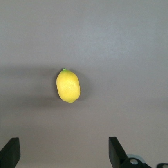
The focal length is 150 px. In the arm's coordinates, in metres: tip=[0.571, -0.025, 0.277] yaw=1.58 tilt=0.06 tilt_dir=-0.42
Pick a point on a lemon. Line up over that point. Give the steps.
Lemon: pixel (68, 86)
Where the gripper would land: (71, 92)
Gap right in the image ≈ -0.009 m
Gap up in the image ≈ 0.015 m
Image right, in the arm's axes = (cos(yaw), sin(yaw)) = (cos(1.58), sin(1.58)) = (-0.009, 1.000)
Image up, in the arm's axes = (-sin(yaw), cos(yaw)) = (-1.000, -0.009)
Move = gap right × image right + gap up × image up = -0.009 × (-0.009, 1.000) + 0.015 × (-1.000, -0.009) = (-0.015, -0.009) m
New position = tip + move = (0.571, -0.025) + (-0.015, -0.009) = (0.556, -0.034) m
Distance to move = √((-0.015)² + (-0.009)²) = 0.017 m
Lined up to begin with (within 0.02 m)? 0.017 < 0.02, so yes
